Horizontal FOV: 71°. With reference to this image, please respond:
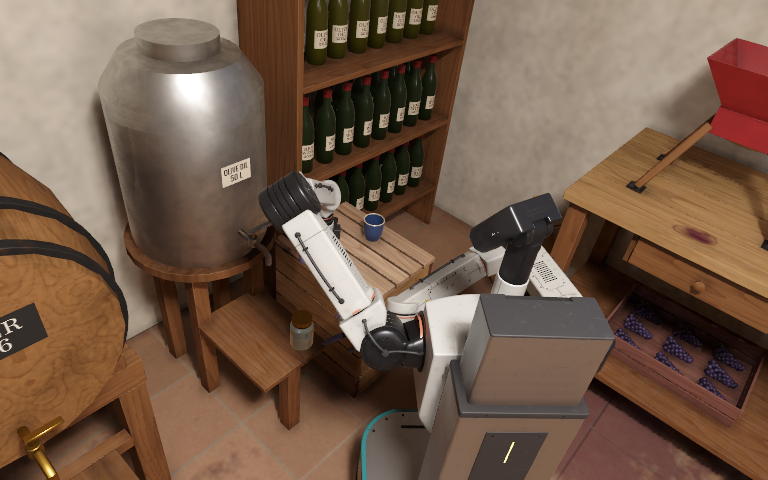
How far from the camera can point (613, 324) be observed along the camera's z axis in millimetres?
2126

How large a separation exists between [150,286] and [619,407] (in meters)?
1.867

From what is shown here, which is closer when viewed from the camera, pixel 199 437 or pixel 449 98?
pixel 199 437

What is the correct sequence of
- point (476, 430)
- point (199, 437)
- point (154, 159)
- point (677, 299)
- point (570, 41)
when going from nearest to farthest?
point (476, 430), point (154, 159), point (199, 437), point (570, 41), point (677, 299)

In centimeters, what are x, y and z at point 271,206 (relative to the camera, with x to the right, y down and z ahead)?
(-23.0, -6.9, 110.7)

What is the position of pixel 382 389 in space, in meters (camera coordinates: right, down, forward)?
(-0.006, 0.567, 2.049)

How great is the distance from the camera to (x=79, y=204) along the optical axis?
1682 millimetres

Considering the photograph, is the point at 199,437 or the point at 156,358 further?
the point at 156,358

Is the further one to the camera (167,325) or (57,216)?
(167,325)

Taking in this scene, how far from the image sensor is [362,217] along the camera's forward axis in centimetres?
206.0

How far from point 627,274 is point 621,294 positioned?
193mm

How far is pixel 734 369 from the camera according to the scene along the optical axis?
6.587 feet

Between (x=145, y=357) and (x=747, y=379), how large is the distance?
7.317 ft

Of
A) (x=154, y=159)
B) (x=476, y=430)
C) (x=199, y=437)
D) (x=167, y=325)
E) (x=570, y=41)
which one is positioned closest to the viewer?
(x=476, y=430)

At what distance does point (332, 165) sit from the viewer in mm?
2091

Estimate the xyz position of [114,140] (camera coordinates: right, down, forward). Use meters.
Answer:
(-0.682, -0.252, 1.368)

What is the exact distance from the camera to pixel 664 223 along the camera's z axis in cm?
157.6

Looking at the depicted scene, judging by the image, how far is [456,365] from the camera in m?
1.060

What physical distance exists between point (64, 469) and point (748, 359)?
2.277 meters

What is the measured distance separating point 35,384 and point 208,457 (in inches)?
33.87

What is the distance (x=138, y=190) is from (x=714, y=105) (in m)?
1.929

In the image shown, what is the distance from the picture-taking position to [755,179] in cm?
185.6

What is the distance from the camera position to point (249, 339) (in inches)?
67.92
